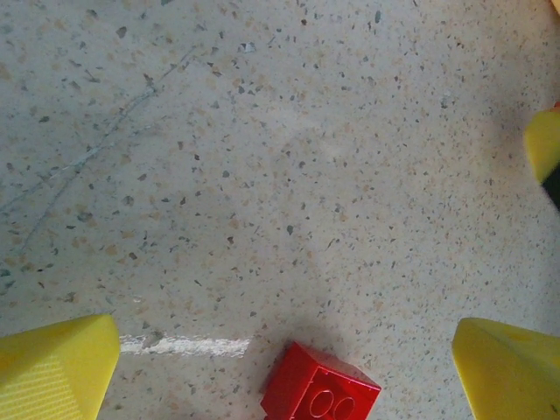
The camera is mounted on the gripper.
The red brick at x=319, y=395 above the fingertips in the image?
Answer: no
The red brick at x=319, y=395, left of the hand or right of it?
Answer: right
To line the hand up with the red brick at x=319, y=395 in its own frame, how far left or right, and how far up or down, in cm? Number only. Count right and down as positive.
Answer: 2, 7
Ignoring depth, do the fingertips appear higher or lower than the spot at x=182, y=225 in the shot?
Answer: lower
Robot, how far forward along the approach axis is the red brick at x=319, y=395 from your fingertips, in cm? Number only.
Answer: 3
